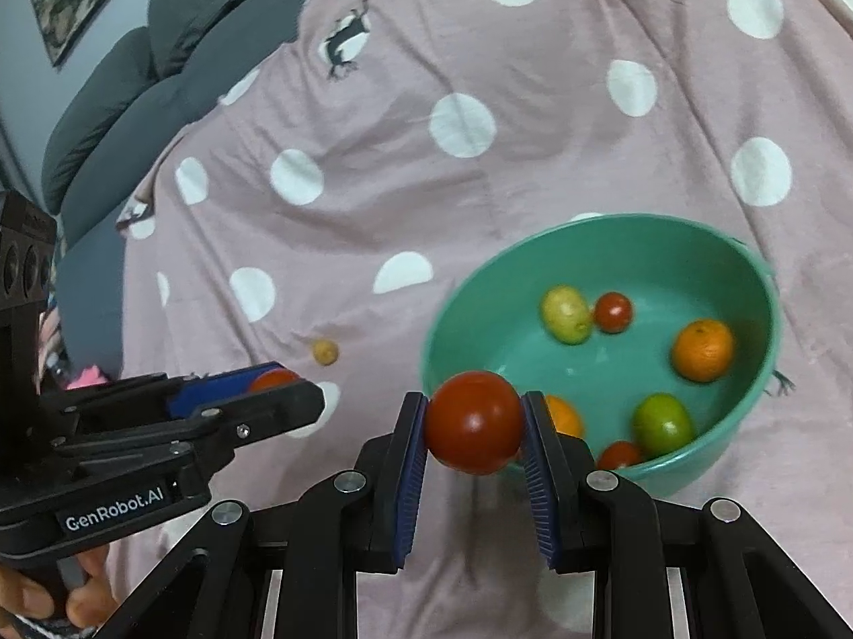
The green fruit @ (563, 307) is approximately 0.035 metres in width.
